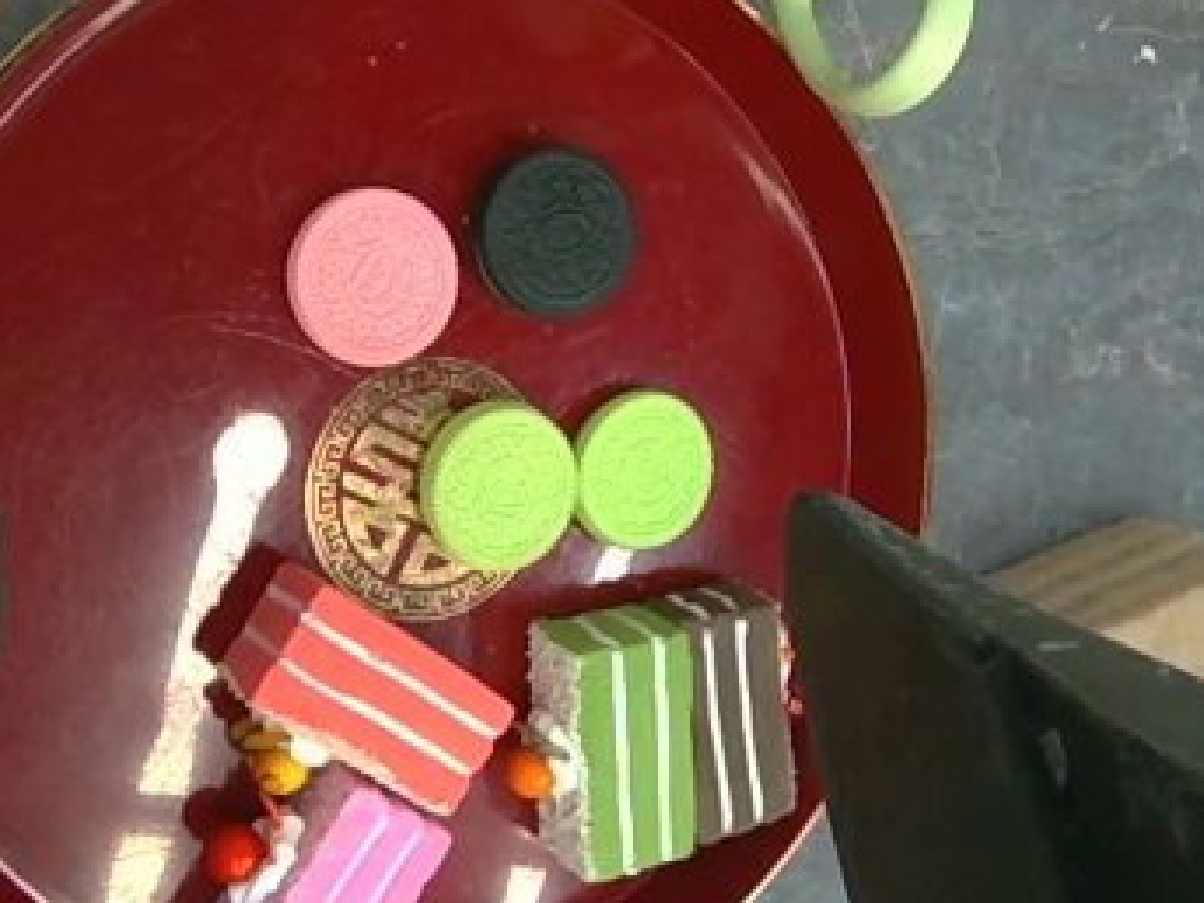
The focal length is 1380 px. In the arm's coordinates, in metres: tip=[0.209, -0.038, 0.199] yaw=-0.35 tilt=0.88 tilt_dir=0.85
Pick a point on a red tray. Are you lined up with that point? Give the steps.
Red tray: pixel (36, 418)
Where the gripper would land if lowered straight down: (73, 385)
Gap right in the image ≈ -0.009 m
Gap up in the image ≈ -0.008 m
Image right, in the arm's axes = (cos(yaw), sin(yaw)) = (cos(-0.35), sin(-0.35)) = (0.939, -0.343)
Image up, in the arm's axes = (-sin(yaw), cos(yaw)) = (0.343, 0.939)
Move = gap right × image right + gap up × image up = -0.009 × (0.939, -0.343) + (-0.008) × (0.343, 0.939) = (-0.011, -0.004) m
New position = tip + move = (0.209, -0.038) + (-0.011, -0.004) = (0.198, -0.042) m
Length of the move = √((-0.011)² + (-0.004)²) = 0.012 m
Lined up (within 0.02 m)? 0.012 < 0.02, so yes
